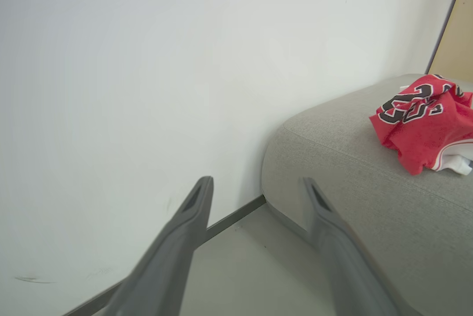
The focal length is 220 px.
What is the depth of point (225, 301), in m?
0.49
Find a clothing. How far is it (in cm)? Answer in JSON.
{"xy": [441, 134], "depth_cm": 31.0}
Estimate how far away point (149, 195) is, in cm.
44.2
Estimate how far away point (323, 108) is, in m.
0.59
